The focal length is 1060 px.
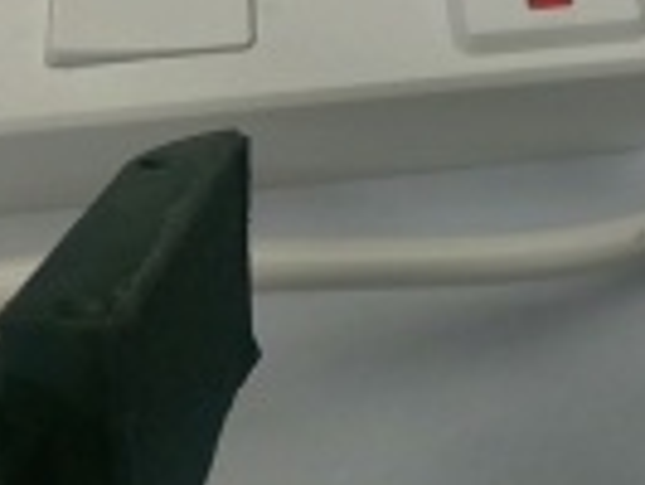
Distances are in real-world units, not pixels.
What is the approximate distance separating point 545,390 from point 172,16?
77 mm

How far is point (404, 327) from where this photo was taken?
0.526ft

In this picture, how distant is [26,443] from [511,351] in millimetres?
95

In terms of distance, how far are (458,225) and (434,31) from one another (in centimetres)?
3.2

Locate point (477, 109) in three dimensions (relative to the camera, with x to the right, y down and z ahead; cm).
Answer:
(2.3, -2.0, 15.4)

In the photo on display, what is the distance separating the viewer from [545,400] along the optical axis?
0.154 meters

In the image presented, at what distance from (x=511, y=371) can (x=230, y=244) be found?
0.240 ft

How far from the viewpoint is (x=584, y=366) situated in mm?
155

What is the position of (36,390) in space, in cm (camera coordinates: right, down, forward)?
(-1.9, 1.0, 7.5)

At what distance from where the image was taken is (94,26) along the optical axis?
0.156 meters

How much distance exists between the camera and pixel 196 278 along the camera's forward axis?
87 mm

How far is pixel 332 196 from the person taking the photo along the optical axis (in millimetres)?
170

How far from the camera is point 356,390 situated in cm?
15.7

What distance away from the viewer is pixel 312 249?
14.8 cm

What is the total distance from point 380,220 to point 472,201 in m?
0.015

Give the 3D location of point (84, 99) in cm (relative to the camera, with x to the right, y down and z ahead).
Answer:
(-3.3, -2.1, 15.3)

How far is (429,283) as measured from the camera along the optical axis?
14.9 cm
